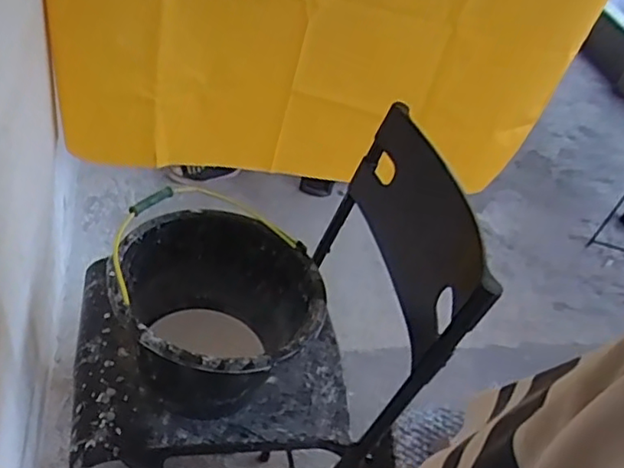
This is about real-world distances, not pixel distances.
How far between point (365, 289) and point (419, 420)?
0.704 meters

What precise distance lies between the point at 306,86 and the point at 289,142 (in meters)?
0.166

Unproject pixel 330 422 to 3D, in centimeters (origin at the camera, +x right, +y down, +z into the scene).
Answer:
(2.6, 27.5, 87.4)

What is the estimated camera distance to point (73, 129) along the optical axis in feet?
4.943

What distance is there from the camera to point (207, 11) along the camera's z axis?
1536mm

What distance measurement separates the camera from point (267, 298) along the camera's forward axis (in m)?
0.919

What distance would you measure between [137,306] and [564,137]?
7.498ft

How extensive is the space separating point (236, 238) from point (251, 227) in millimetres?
30

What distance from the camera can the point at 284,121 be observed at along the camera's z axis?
1.705 meters

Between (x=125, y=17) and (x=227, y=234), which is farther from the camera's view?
(x=125, y=17)

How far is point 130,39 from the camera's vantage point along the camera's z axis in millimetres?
1411

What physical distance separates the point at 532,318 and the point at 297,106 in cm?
95.9

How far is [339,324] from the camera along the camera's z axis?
1.859 m

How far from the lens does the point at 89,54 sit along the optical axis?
4.620ft

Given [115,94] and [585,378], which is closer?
[585,378]

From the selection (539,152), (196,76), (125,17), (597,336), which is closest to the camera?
(125,17)

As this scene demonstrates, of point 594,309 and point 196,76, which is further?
point 594,309

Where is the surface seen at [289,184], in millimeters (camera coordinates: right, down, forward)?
(-88, -167, 2152)

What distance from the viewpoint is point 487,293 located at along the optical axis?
673mm

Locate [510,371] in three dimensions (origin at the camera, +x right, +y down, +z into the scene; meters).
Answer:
(0.568, 0.407, 1.855)

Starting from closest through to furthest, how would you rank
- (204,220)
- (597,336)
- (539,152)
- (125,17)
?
(204,220) → (125,17) → (597,336) → (539,152)

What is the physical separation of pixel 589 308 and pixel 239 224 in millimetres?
1595

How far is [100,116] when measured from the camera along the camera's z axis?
150.1 centimetres
